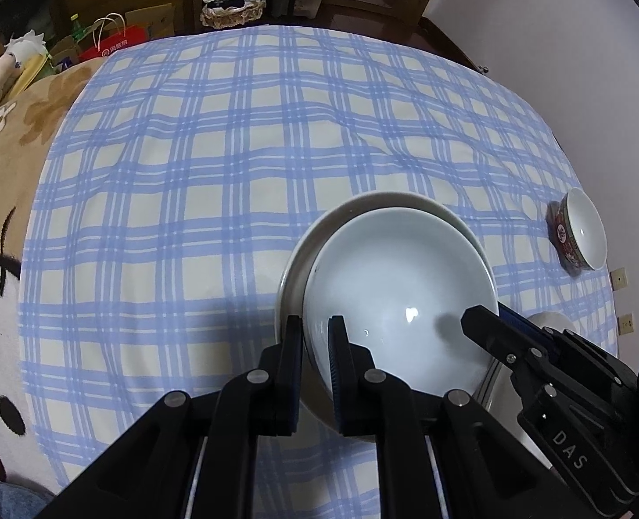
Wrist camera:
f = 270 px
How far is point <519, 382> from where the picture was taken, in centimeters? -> 8.9 cm
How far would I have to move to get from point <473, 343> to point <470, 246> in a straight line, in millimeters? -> 60 mm
